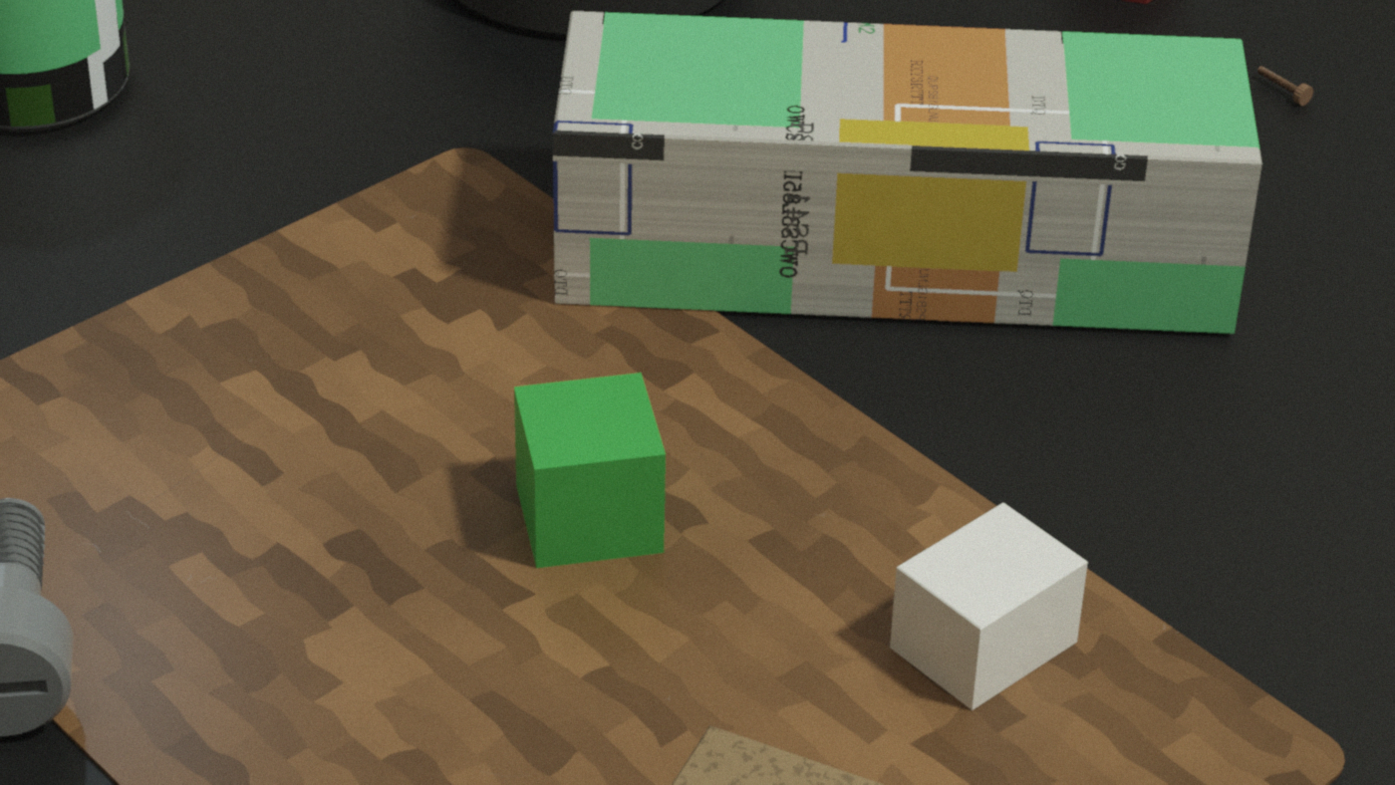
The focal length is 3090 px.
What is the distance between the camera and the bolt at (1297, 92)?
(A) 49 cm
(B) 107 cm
(B)

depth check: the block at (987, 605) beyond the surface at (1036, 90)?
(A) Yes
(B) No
(B)

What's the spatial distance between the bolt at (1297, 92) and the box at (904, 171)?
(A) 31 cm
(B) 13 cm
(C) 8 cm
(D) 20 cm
(D)

